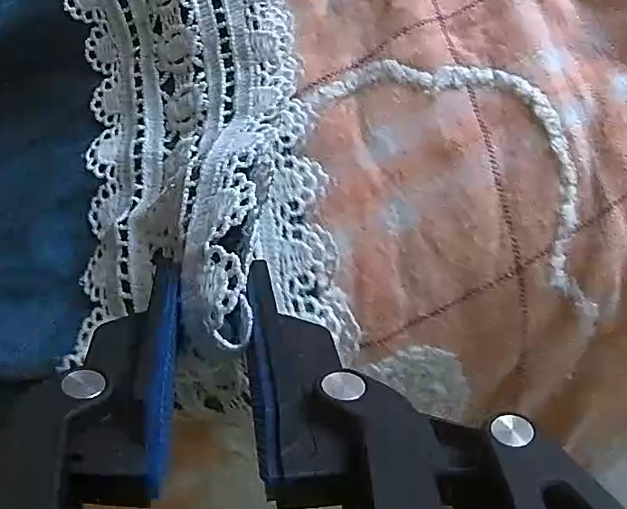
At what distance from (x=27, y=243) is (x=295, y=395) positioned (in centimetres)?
12.4

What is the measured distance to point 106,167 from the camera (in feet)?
0.519

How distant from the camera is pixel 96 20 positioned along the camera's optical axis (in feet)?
0.535

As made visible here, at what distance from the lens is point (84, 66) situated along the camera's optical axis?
17.1 cm

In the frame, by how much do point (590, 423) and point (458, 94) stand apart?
0.102 metres

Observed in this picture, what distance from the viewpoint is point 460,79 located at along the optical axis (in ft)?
0.491

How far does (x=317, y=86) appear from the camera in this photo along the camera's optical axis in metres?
0.160

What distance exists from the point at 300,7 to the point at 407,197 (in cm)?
7.5

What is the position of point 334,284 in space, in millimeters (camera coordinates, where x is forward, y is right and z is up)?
(149, 6, -8)

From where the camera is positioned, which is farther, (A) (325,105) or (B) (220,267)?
(A) (325,105)

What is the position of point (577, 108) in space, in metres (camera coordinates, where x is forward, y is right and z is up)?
(0.140, 0.076, 0.036)

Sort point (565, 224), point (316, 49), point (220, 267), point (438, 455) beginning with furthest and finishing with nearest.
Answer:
point (316, 49), point (565, 224), point (220, 267), point (438, 455)

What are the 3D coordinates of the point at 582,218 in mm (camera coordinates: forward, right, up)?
(137, 72, 6)

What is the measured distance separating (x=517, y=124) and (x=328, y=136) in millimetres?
54

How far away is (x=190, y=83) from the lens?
0.502ft

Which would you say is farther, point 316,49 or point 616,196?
point 316,49

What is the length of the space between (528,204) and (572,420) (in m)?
0.064

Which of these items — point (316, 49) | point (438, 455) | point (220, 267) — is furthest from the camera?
point (316, 49)

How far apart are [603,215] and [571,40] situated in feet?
0.173

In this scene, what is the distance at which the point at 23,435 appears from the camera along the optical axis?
0.064m

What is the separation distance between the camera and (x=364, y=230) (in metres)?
0.150

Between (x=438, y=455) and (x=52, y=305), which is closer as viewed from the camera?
(x=438, y=455)

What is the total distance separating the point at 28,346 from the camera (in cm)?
15.1
